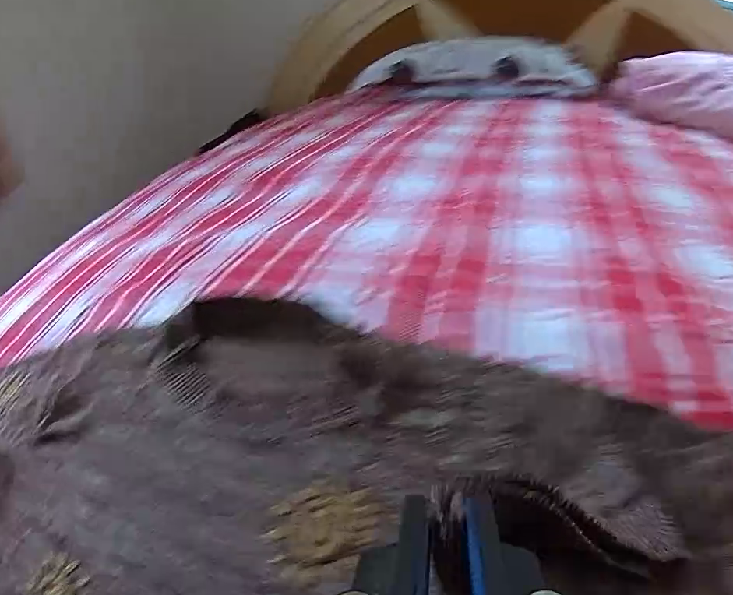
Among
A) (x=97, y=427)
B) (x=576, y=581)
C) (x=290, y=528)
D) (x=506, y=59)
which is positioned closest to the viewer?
(x=576, y=581)

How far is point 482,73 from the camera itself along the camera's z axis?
112.3 centimetres

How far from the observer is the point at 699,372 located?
23.3 centimetres

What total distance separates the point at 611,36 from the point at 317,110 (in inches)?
35.75

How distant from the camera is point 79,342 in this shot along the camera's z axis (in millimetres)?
374

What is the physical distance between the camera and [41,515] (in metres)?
0.222

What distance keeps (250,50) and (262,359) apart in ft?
5.974

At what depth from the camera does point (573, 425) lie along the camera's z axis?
20.3cm

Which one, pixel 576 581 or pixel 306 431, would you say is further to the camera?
pixel 306 431

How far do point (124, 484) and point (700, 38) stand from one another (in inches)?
65.25

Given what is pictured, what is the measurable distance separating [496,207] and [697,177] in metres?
0.333

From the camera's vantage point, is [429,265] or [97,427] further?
[429,265]

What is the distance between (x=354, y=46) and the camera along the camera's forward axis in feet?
5.030

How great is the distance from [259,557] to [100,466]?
0.448ft

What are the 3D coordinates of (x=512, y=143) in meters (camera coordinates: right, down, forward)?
(0.226, -0.256, 0.724)

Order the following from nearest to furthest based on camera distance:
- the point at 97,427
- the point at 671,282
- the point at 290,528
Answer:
the point at 290,528, the point at 97,427, the point at 671,282

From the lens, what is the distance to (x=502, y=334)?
0.295 meters

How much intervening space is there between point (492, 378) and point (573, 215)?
0.927 ft

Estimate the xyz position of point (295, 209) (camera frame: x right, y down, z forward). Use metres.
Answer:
(-0.088, -0.108, 0.576)

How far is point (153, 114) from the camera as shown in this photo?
179.6 cm

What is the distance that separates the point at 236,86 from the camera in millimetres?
1825

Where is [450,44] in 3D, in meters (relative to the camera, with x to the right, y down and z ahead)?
(0.198, -0.705, 1.169)

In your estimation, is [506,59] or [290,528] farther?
[506,59]
